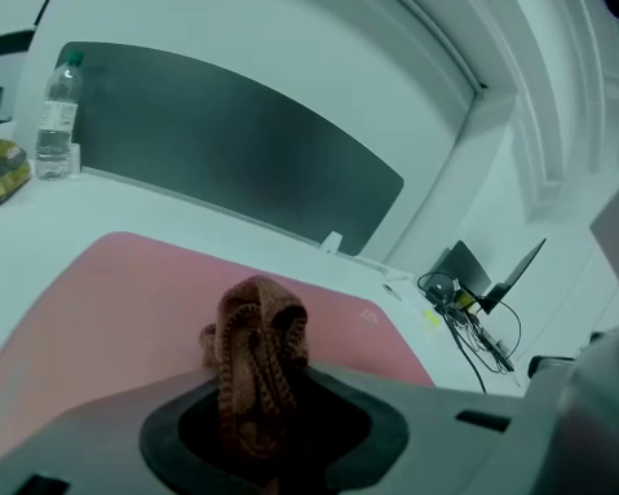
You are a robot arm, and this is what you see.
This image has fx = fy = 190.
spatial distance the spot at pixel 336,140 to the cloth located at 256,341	39.7cm.
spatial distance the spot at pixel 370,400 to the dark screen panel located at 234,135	38.7cm.
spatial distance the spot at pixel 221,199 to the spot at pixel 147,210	14.2cm.
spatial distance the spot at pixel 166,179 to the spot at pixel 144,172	4.5cm.
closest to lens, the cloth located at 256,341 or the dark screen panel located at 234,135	The cloth.
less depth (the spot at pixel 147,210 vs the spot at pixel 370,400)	The spot at pixel 370,400.
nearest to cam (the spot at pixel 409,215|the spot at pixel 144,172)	The spot at pixel 144,172.
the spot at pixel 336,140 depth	37.4cm.
